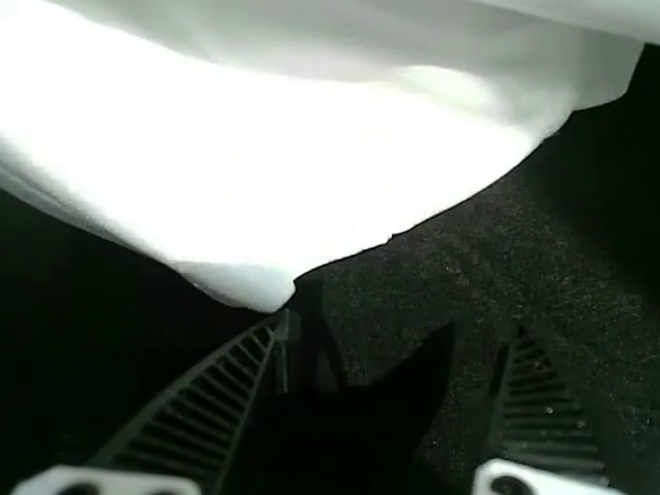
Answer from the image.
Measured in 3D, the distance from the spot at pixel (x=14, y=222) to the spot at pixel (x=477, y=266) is 14.7 centimetres.
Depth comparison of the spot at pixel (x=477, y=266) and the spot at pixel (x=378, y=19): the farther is the spot at pixel (x=477, y=266).
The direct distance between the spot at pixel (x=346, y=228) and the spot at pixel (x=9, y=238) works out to 10.7 centimetres.
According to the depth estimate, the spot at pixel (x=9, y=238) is 16.0 centimetres from the camera.
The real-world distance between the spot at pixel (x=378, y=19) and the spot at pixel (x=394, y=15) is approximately 0.4 centimetres.
